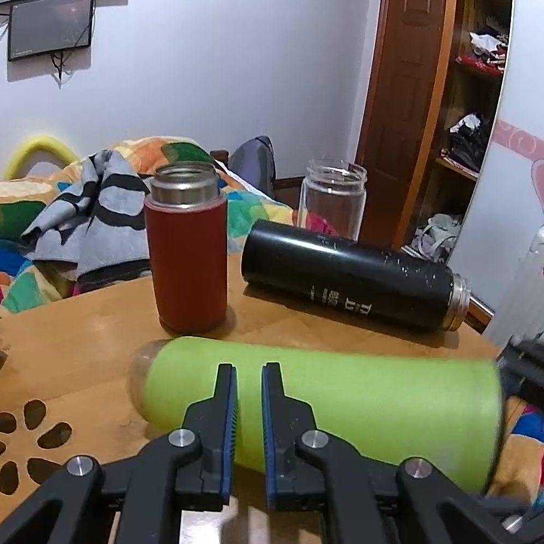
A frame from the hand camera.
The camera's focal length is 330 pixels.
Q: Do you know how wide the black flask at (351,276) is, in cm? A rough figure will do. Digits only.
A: 6
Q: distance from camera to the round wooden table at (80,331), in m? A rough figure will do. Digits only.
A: 0.26
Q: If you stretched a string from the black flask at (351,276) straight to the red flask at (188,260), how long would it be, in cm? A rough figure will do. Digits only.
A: 14
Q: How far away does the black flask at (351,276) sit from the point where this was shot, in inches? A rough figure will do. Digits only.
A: 11
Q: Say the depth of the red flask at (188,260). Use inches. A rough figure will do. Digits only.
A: 9
